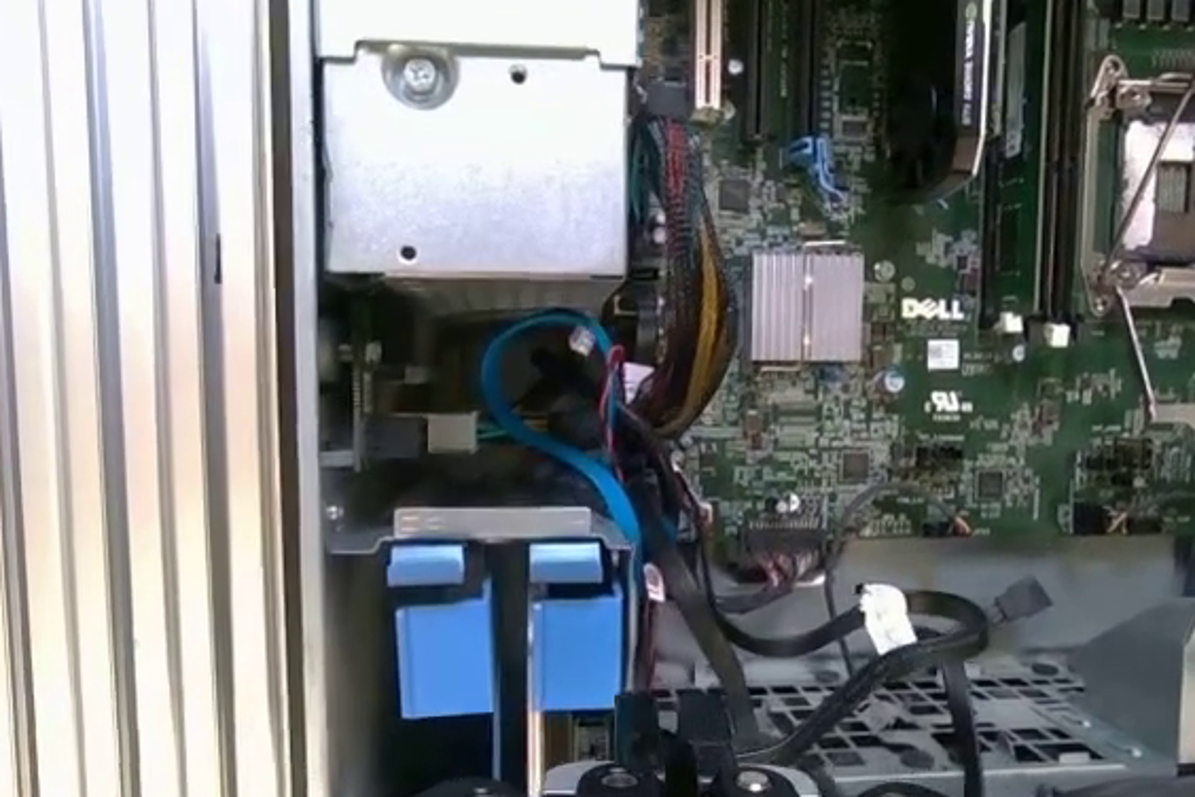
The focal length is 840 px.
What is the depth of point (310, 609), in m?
0.175
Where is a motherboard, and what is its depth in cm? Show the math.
Pixel: (1056, 374)
Endpoints: (957, 18), (957, 509)
Size in the image = 509 − 18 = 491 px
Real size ≈ 18.1 cm
Distance = focal length × real size / size in the image = 840 × 18.1 / 491 = 31.0 cm
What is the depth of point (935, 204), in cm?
32.6
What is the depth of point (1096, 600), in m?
0.361
